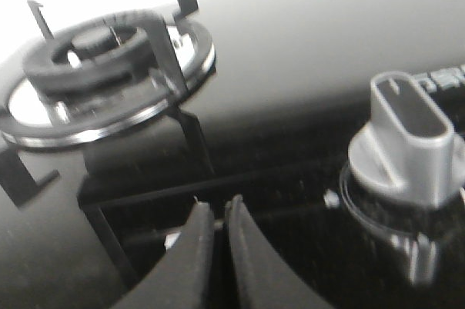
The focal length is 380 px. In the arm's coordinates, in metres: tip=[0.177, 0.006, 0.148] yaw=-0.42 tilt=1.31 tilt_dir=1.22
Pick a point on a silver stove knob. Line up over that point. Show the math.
Silver stove knob: pixel (407, 146)
Going straight down, the gripper lands at: (241, 297)
Gap right in the picture ≈ 0.066 m
Gap up in the picture ≈ 0.025 m
Picture right, in the arm's axes = (cos(yaw), sin(yaw)) = (cos(-0.42), sin(-0.42)) = (0.913, -0.408)
Picture up, in the arm's axes = (-sin(yaw), cos(yaw)) = (0.408, 0.913)
Move = gap right · picture right + gap up · picture up = 0.066 · (0.913, -0.408) + 0.025 · (0.408, 0.913) = (0.070, -0.004) m
New position = tip + move = (0.177, 0.006) + (0.070, -0.004) = (0.247, 0.002) m
Length of the move = √(0.070² + (-0.004)²) = 0.070 m
Lined up already (within 0.02 m)? 0.070 ≥ 0.02, so no
